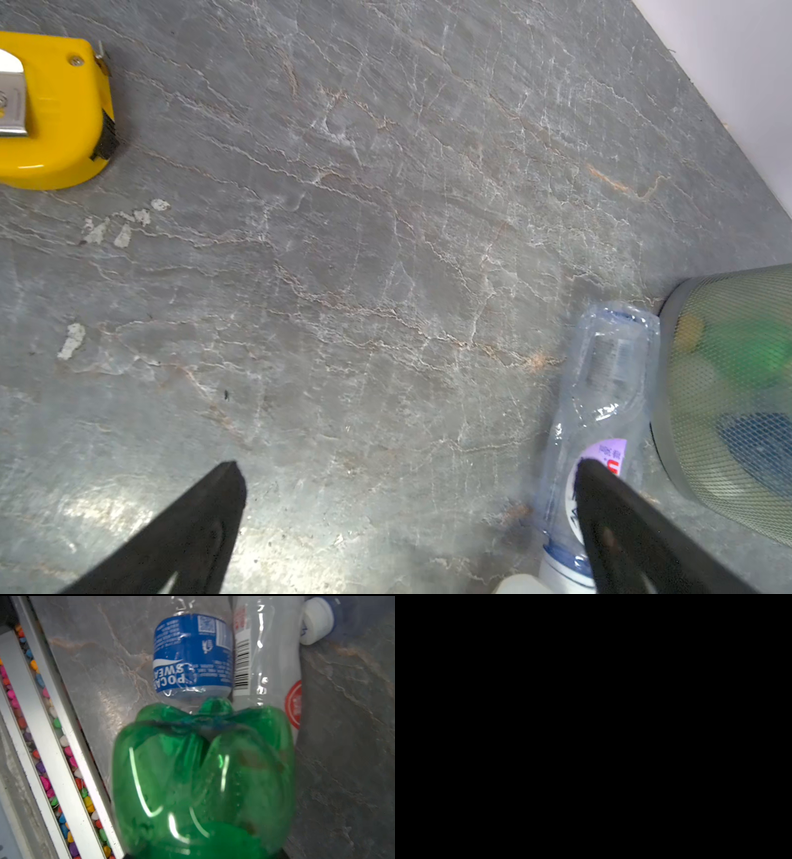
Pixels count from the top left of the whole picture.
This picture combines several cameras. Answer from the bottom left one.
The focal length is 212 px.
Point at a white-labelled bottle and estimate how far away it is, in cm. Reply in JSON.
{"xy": [265, 642], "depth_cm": 15.3}
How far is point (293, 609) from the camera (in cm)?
15.7
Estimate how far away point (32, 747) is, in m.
0.21
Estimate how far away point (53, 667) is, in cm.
21.2
